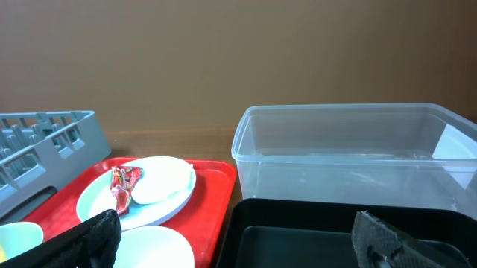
Which side of centre would the white plate at (x=154, y=246) appear on in a copy of this photo wrongly mirrored left-to-right twice, left or right? -> left
After a quarter turn to the right, which edge would the white plate at (x=154, y=246) be closer to, the bottom or top? -> top
